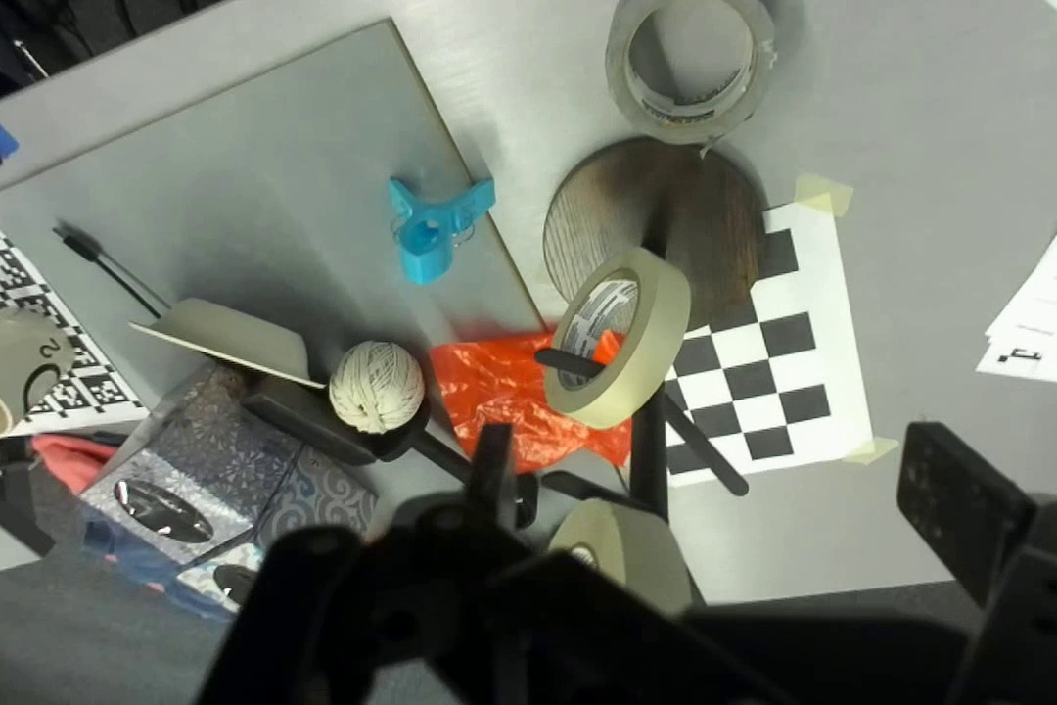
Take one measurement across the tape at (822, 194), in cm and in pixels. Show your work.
Real size ≈ 4.4 cm
Edge pixels: (795, 184), (850, 204)
Apparent size = √((850 − 795)² + (204 − 184)²) = 59 px
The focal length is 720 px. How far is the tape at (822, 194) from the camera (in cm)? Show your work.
Depth = focal length × real size / apparent size = 720 × 4.4 / 59 = 53.7 cm
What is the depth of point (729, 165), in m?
0.52
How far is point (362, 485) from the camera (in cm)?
78.6
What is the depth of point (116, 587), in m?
2.47
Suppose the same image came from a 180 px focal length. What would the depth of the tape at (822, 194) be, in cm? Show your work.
Depth = focal length × real size / apparent size = 180 × 4.4 / 59 = 13.4 cm
